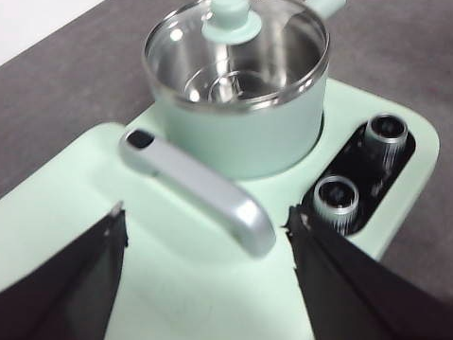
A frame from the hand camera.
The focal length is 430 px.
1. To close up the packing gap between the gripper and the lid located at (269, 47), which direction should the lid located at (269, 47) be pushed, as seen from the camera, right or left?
left
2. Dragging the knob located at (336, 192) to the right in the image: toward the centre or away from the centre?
away from the centre
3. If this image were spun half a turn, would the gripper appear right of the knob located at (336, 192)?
yes
